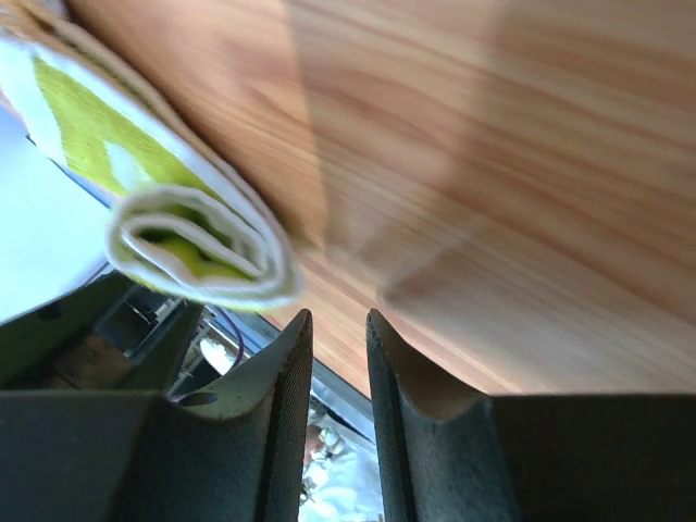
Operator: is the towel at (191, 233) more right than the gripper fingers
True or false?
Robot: false
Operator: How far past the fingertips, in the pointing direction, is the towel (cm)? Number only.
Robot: 1.1
